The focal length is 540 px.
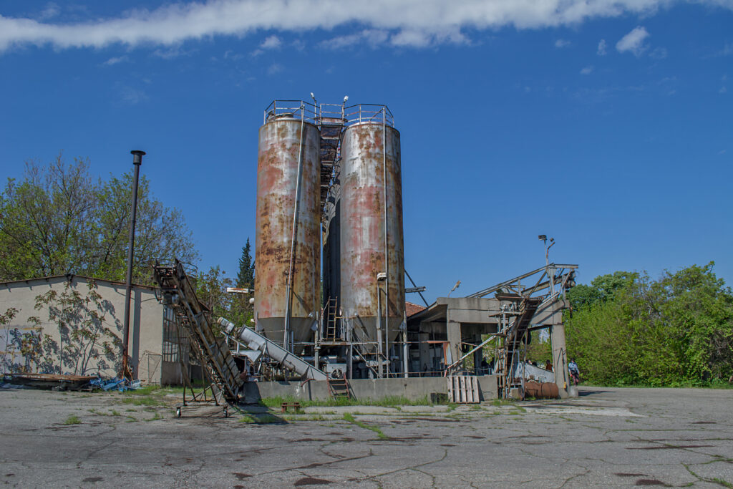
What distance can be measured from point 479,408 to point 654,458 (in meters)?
11.2

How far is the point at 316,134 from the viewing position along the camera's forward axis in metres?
28.0

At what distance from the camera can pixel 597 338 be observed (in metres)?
39.8

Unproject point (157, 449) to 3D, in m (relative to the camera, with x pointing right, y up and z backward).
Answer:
(-3.87, -3.79, -9.98)

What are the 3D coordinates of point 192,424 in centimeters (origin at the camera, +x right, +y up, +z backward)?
(-452, -466, -1399)

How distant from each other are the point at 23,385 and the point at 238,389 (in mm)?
9984

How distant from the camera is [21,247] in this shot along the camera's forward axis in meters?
33.9

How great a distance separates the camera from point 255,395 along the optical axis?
66.5ft

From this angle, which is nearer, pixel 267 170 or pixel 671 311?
pixel 267 170

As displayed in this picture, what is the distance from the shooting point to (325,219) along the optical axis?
36.9 meters

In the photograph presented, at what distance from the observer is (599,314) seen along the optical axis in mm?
44500

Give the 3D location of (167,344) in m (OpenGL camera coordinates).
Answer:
(-10.07, -5.02, -27.25)

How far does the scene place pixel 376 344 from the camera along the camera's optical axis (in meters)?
25.2

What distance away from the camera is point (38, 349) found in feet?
83.1

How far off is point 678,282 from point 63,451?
3758 centimetres

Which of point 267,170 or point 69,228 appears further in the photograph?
point 69,228

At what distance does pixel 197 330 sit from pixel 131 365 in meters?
13.4

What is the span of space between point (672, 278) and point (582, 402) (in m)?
18.4

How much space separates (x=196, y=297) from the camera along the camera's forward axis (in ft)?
44.9

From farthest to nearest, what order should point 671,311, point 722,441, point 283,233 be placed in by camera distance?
point 671,311
point 283,233
point 722,441

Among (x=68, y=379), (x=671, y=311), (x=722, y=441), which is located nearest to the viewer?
(x=722, y=441)

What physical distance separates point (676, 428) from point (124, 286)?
23.4 m

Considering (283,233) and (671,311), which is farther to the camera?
(671,311)
